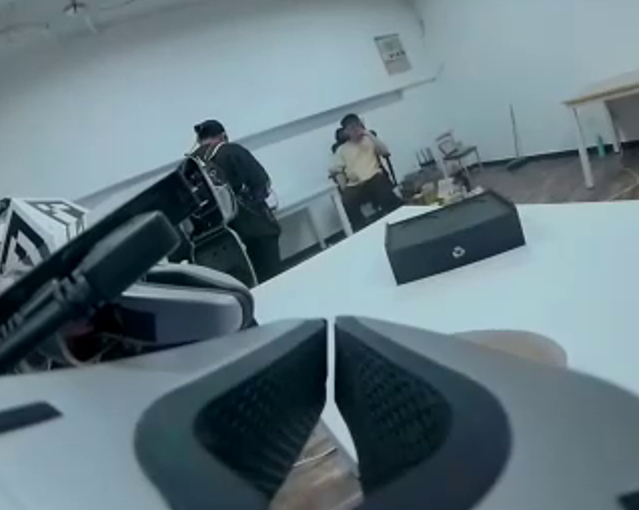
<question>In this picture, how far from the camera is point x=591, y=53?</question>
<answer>It's about 1.81 m away.</answer>
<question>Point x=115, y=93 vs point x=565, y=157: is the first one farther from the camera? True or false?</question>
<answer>false</answer>
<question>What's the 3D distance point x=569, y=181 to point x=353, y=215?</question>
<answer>It comes to 2.09 m.</answer>
